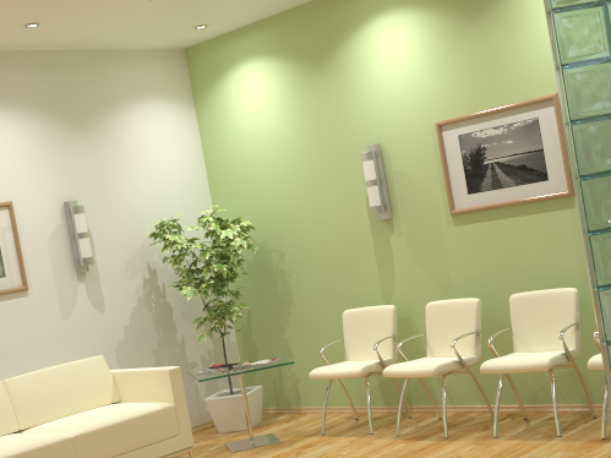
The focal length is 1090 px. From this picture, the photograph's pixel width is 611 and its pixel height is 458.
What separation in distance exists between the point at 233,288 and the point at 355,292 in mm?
1415

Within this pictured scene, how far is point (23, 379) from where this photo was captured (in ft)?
25.5

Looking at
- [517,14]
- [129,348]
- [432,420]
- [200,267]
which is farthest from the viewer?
[200,267]

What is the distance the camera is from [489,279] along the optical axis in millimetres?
7984

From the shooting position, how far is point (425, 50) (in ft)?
26.6

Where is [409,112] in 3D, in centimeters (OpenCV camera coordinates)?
(77, -87, 827)

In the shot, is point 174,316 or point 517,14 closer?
point 517,14

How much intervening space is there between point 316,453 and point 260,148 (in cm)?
288

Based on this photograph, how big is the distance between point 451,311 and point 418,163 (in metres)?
1.16

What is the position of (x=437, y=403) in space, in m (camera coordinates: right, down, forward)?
(1.02, 1.35, 8.42)

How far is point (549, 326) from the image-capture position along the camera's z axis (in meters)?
7.47

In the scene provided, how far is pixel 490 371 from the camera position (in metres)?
7.16

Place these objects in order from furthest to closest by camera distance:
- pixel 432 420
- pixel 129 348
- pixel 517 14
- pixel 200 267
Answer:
pixel 200 267
pixel 129 348
pixel 432 420
pixel 517 14

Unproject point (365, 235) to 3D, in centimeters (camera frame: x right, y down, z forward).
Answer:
(47, 6, 869)

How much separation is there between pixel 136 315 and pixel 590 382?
12.1 ft

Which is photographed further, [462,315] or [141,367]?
[141,367]

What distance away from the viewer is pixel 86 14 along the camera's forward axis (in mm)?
7713

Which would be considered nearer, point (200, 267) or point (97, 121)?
point (97, 121)

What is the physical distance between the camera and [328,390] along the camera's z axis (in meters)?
8.30

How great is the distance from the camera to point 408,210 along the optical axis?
330 inches

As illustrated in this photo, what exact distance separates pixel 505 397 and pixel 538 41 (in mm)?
2544

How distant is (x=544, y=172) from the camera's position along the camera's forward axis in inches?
299

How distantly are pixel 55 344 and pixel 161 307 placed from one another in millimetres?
1126
